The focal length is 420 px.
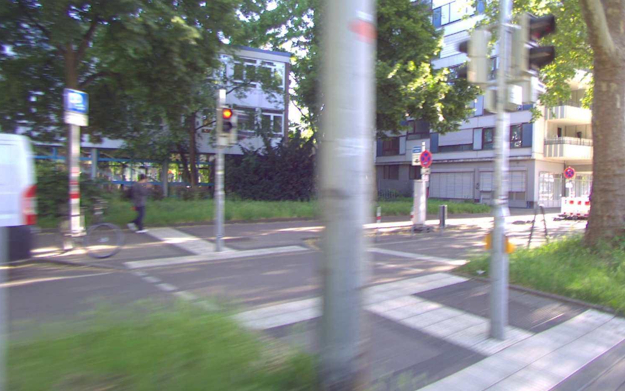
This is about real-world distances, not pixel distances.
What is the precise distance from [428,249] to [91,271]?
6913 mm

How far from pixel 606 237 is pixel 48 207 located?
14.0 metres

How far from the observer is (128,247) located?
9.42 m

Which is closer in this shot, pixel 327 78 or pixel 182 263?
pixel 327 78

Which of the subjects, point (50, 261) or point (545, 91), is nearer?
point (50, 261)

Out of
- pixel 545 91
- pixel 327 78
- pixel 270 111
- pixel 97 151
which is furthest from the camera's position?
pixel 270 111

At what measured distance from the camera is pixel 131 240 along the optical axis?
10.6 meters

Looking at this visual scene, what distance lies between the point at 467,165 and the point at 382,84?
34.6 meters

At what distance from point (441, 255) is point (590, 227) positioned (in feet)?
9.61

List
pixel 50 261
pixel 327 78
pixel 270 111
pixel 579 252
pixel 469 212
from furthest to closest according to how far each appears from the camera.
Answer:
pixel 270 111
pixel 469 212
pixel 50 261
pixel 579 252
pixel 327 78

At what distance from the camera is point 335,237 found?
12.7 meters

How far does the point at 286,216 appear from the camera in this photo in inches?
638

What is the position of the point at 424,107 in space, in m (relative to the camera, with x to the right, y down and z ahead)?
(4.83, -3.66, 17.73)

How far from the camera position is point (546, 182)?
102ft

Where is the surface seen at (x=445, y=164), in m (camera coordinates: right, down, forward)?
(11.91, -2.65, 36.67)

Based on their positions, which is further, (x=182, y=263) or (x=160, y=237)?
(x=160, y=237)

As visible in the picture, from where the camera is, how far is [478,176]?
112 ft

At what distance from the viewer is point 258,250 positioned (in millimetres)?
9414

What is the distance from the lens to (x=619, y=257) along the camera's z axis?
6.74 m

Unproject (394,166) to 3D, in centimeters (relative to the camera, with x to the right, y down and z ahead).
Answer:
(894, -304, 4490)

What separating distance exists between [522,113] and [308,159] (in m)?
17.0

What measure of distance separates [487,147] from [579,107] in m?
7.01

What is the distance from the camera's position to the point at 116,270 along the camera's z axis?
24.2 ft
